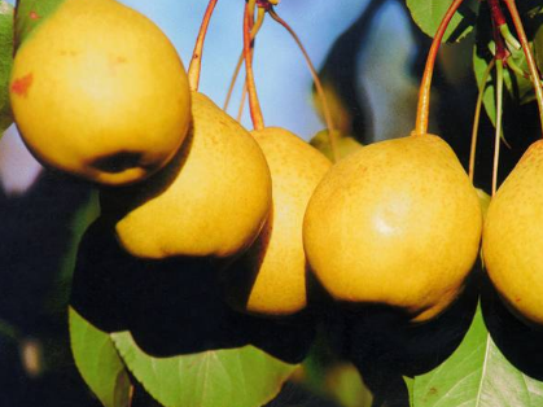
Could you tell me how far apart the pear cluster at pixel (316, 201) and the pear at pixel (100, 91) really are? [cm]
roughly 7.7 centimeters
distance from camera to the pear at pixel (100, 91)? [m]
roughly 0.303 meters
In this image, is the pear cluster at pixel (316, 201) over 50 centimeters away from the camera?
no
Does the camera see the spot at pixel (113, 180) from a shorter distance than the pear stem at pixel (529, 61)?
yes
